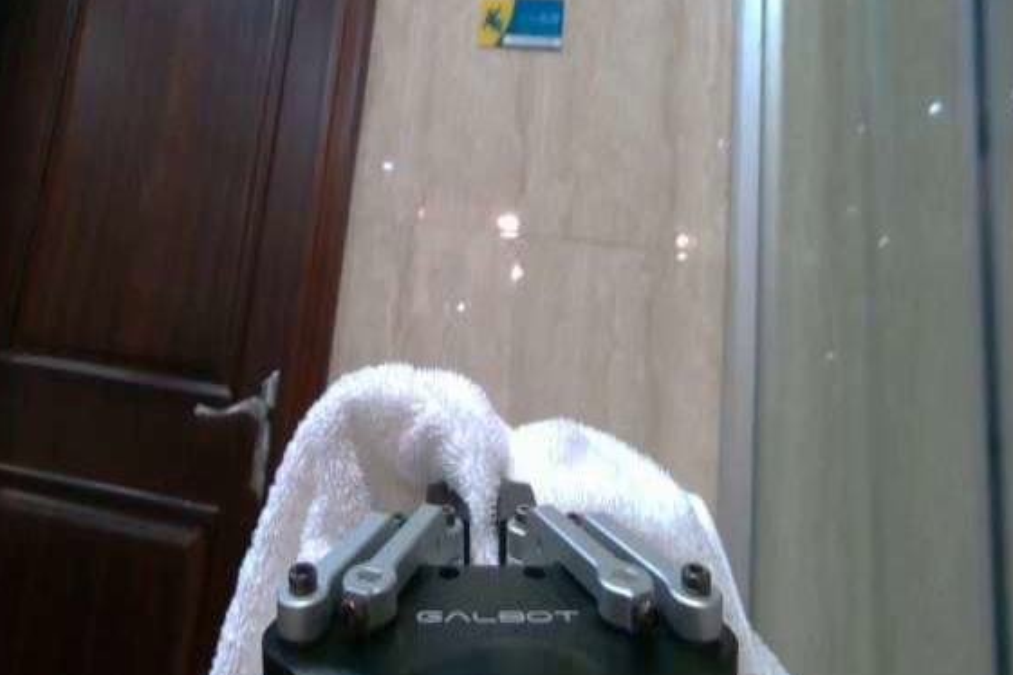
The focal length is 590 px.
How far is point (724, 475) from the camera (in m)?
0.685
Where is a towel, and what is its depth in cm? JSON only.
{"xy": [396, 428], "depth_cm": 21.3}
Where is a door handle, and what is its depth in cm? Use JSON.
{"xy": [259, 405], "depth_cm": 89.0}
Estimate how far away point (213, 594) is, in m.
0.859
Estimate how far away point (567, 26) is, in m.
0.826
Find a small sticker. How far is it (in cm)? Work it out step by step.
Position in the image: (517, 22)
Opposite edges: (481, 20), (562, 23)
Size in the image = √((562 - 481)² + (23 - 20)²) = 81 px
True size ≈ 11.5 cm
Depth = focal length × true size / size in the image = 590 × 11.5 / 81 = 83.8 cm
